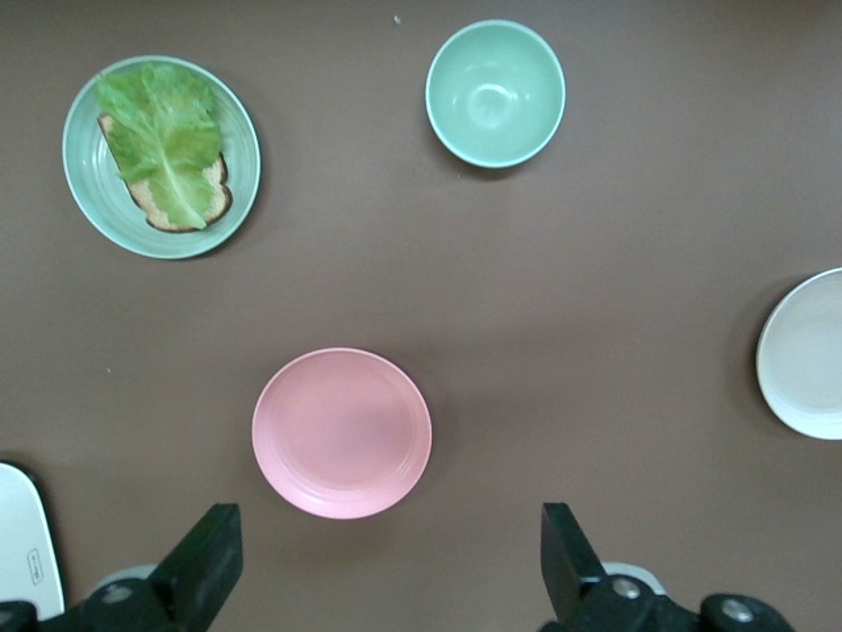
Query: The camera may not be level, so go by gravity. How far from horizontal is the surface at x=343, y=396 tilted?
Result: 2°
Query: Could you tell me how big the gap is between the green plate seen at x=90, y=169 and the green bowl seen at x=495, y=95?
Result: 7 in
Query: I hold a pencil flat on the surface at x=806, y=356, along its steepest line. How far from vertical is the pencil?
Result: 87°
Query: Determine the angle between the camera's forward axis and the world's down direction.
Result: 8°
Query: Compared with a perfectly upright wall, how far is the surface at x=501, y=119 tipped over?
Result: 83°
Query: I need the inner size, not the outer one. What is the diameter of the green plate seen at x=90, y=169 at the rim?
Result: 7 in
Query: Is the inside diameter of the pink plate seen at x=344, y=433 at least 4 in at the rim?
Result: yes
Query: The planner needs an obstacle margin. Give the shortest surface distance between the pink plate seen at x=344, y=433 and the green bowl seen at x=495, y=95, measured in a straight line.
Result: 9 in
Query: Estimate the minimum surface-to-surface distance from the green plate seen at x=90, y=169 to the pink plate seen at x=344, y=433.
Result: 6 in
